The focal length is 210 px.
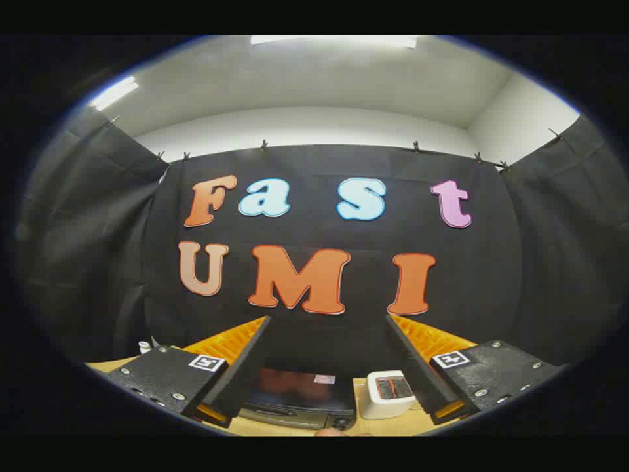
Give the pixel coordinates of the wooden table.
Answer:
(271, 427)

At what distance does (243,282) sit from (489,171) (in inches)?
57.70

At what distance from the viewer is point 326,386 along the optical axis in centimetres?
51.2

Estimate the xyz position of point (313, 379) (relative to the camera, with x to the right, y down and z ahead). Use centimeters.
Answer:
(-1.3, 53.9, 55.4)

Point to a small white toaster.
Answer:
[387, 393]

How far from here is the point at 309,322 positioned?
747 mm

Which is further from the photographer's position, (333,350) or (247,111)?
(247,111)

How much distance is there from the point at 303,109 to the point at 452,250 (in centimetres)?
250.7

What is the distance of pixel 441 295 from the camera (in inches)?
28.75

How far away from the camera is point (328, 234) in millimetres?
844

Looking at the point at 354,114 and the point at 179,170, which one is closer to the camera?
the point at 179,170

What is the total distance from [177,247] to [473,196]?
4.985 ft

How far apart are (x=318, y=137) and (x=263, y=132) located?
0.63m

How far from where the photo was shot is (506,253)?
29.68 inches

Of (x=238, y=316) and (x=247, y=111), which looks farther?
(x=247, y=111)

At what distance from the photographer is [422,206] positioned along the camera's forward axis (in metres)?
0.84

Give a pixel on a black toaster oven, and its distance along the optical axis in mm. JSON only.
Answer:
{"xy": [300, 396], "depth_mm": 456}

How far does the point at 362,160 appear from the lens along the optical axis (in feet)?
3.09

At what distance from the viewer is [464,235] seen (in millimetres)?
794

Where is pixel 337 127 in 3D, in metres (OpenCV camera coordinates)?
(0.235, -1.425, 2.154)
